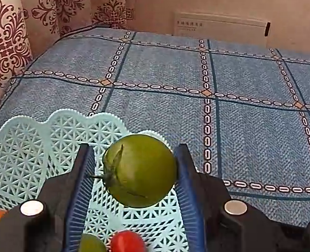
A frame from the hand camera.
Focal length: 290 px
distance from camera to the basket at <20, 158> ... 24.1 cm
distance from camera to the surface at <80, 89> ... 35.1 cm
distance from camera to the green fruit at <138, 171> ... 10.8 cm
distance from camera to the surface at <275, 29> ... 114.9 cm
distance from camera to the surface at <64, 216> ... 7.9 cm
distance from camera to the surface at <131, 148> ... 10.9 cm
